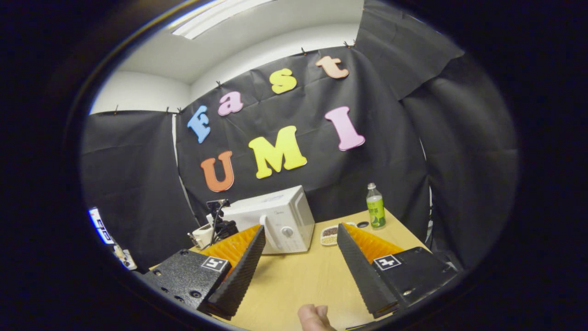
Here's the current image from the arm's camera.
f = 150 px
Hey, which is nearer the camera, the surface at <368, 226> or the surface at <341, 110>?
The surface at <368, 226>
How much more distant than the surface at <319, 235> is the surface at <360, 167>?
~0.213m
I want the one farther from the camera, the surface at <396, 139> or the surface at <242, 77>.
The surface at <242, 77>
